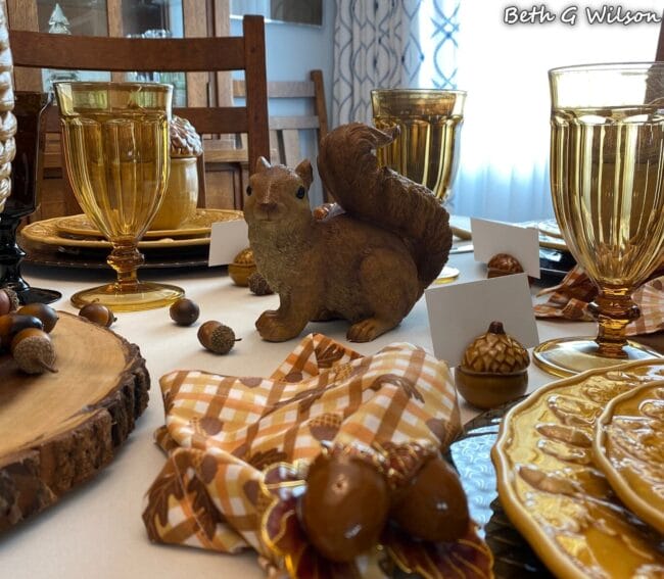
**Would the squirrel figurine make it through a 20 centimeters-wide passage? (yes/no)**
yes

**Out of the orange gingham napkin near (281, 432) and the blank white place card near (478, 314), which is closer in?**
the orange gingham napkin

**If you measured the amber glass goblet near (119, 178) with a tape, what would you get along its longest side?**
19 centimeters

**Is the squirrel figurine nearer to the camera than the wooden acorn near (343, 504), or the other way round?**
the wooden acorn

